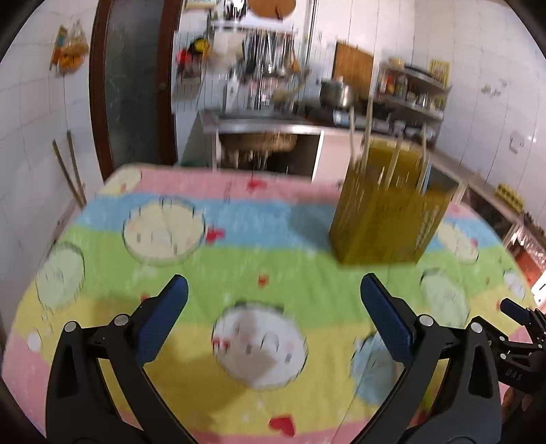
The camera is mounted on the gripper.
How do the yellow perforated utensil holder near (389,205) and the dark door near (133,85) compare, which is closer to the camera? -> The yellow perforated utensil holder.
If you measured from the camera, would the spot at pixel (212,127) or the spot at pixel (329,171) be closer? -> The spot at pixel (212,127).
Let me know the depth of the spot at pixel (282,155). -> Roughly 145.4 centimeters.
From the camera, how far is the patterned tablecloth near (239,260)? -> Roughly 26.6 centimeters.
Determine whether the spot at pixel (198,258) is located at a distance greater than 40 centimeters from the camera. Answer yes or no. -> No.
For this image, determine the depth of the spot at pixel (365,322). -> Roughly 20.7 centimeters.
